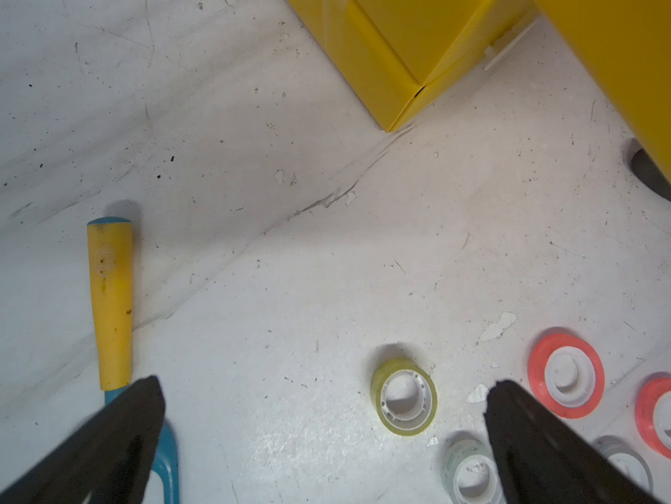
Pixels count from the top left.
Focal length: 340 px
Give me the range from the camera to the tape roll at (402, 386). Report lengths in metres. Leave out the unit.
0.244
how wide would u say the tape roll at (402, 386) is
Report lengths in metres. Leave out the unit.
0.042
